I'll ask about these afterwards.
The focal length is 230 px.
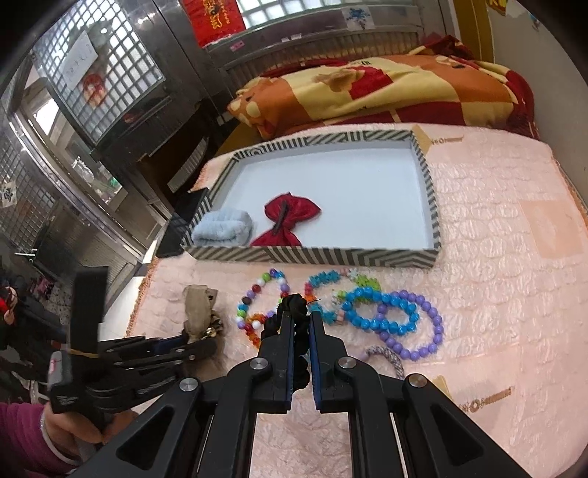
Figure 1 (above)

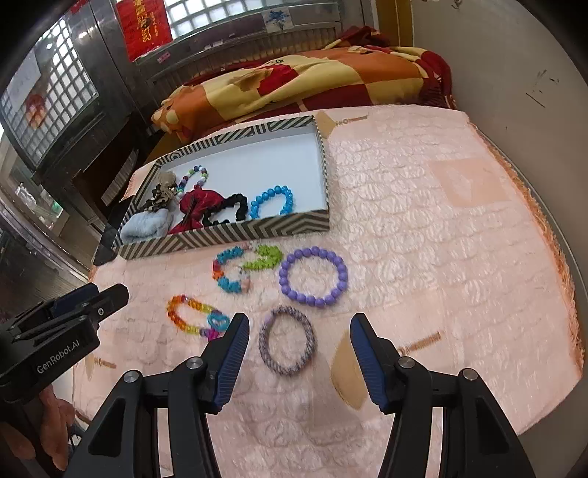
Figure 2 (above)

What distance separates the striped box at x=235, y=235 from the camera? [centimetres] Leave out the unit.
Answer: 24.6
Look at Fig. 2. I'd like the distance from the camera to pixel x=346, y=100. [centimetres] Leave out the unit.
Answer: 35.2
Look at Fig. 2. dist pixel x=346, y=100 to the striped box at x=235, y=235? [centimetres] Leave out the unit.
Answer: 34.2
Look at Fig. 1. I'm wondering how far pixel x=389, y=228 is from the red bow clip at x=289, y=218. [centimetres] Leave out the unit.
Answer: 12.3
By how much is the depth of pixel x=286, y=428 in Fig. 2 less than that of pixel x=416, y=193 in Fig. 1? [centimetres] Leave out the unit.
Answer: 9.9
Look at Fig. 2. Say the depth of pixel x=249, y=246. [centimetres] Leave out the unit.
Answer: 24.7
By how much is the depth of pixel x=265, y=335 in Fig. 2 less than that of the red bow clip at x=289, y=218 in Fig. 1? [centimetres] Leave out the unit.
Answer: 8.1
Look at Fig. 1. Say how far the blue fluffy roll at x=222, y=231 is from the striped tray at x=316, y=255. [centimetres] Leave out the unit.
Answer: 13.5
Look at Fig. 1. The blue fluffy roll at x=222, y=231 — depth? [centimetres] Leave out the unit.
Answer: 28.7
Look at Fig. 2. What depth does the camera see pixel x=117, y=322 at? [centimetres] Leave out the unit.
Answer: 23.9
